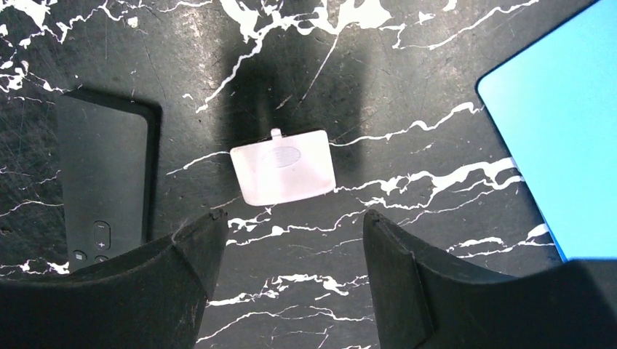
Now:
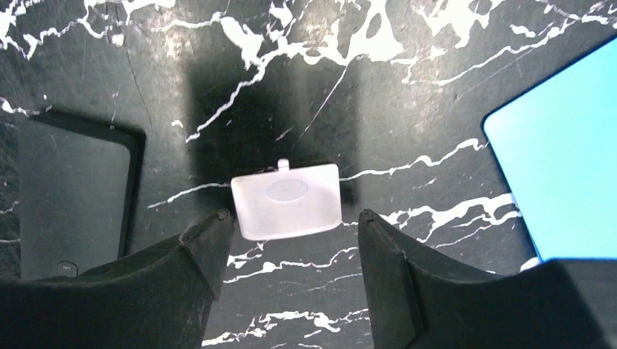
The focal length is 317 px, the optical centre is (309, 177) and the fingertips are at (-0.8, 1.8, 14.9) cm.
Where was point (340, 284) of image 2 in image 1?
[345, 248]
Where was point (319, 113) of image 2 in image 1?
[315, 81]
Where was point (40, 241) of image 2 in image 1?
[78, 203]
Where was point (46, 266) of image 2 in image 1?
[85, 226]
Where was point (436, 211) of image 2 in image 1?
[436, 176]
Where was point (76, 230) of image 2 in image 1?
[107, 193]
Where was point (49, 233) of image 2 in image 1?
[85, 195]
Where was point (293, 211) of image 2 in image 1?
[289, 177]
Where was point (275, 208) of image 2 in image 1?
[272, 175]
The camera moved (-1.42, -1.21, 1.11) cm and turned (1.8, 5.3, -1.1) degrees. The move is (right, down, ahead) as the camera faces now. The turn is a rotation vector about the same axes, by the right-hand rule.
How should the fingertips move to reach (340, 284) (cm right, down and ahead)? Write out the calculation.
Same point in image 1: (345, 248)
Lens distortion: small
Without the rotation = (345, 248) rotated by (-1.8, -5.3, 1.1) degrees = (314, 258)
Disparity in x = 314 - 340 = -26 px
Pixels from centre = 314 - 309 = 5 px
Depth = (focal length · move right - pixels from centre · move ahead) / disparity = (317 · (-1.42) - 5 · 1.11) / (-26) = (-450.14 - 5.55) / (-26) = -455.69 / (-26) = 17.5 cm
Right of the camera = (x - centre x) · depth / focal length = (340 - 309) · 17.5 / 317 = 1.7 cm
Down from the camera = (y - centre y) · depth / focal length = (284 - 177) · 17.5 / 317 = 5.9 cm
Offset = (right, down, depth) - fingertips = (1.7, 5.9, 17.5) - (-0.8, 1.8, 14.9) = (2.5, 4.1, 2.6) cm
Is that point where the fingertips would close? no
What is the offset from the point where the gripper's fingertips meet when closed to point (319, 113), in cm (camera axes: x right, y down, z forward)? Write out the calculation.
Same point in image 1: (315, 81)
Lens distortion: small
Without the rotation = (315, 81) rotated by (-1.8, -5.3, 1.1) degrees = (287, 91)
Disparity in x = 287 - 319 = -32 px
Pixels from centre = 287 - 309 = -22 px
Depth = (focal length · move right - pixels from centre · move ahead) / disparity = (317 · (-1.42) - (-22) · 1.11) / (-32) = (-450.14 - (-24.42)) / (-32) = -425.72 / (-32) = 13.3 cm
Right of the camera = (x - centre x) · depth / focal length = (319 - 309) · 13.3 / 317 = 0.4 cm
Down from the camera = (y - centre y) · depth / focal length = (113 - 177) · 13.3 / 317 = -2.7 cm
Offset = (right, down, depth) - fingertips = (0.4, -2.7, 13.3) - (-0.8, 1.8, 14.9) = (1.2, -4.5, -1.6) cm
Is that point where the fingertips would close? no
